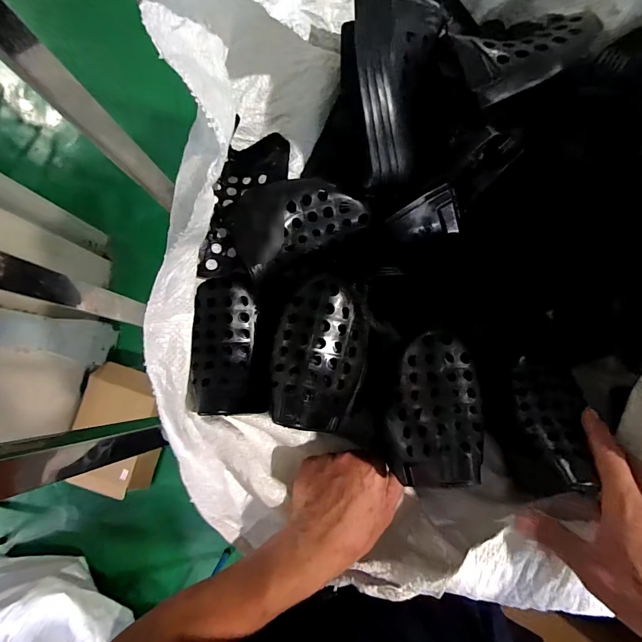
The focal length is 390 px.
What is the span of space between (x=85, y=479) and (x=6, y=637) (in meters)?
0.41

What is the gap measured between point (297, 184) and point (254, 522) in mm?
322

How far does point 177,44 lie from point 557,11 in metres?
0.32

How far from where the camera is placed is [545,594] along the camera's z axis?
316 millimetres

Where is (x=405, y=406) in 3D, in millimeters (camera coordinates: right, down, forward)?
(71, 73, 324)

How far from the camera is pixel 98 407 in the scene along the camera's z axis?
1.45 metres

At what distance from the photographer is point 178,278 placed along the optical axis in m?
0.30

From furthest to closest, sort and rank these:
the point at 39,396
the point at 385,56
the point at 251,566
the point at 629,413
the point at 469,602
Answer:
the point at 39,396 > the point at 469,602 > the point at 629,413 > the point at 251,566 > the point at 385,56

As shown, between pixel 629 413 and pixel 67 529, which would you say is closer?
pixel 629 413

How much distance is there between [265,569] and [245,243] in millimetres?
275

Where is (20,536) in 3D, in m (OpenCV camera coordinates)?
(-1.099, 0.789, 1.383)

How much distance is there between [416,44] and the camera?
0.945 ft

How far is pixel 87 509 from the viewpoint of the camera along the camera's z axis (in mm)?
1353

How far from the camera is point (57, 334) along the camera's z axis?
122.5cm

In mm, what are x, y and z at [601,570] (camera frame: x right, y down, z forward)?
(195, 174, 263)

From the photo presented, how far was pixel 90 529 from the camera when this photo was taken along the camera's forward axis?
1.37 metres

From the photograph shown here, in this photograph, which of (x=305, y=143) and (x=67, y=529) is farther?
(x=67, y=529)

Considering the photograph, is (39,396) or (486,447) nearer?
(486,447)

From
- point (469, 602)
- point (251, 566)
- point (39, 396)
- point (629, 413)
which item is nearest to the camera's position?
point (251, 566)

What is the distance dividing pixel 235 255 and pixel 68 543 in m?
1.65

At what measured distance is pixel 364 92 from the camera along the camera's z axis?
0.892 feet

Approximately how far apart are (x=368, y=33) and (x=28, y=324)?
122.9 centimetres

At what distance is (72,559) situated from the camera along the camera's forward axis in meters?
1.22
